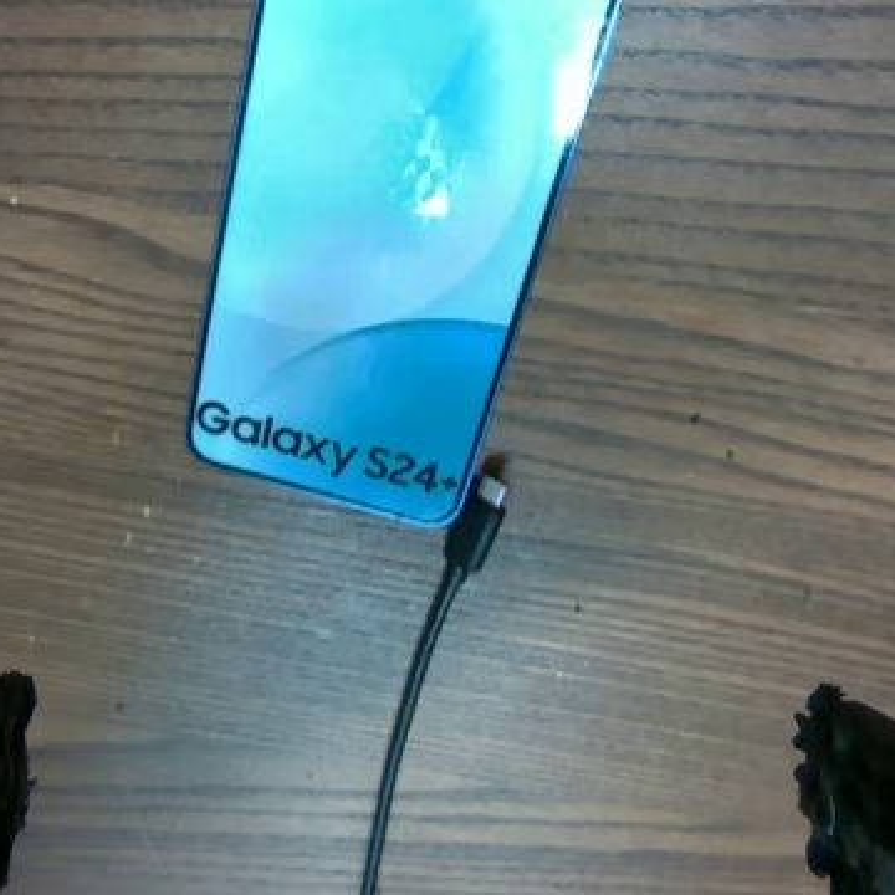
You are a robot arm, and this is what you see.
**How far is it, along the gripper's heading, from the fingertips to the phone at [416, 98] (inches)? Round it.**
5 inches.

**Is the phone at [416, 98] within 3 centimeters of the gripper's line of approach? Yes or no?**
No.

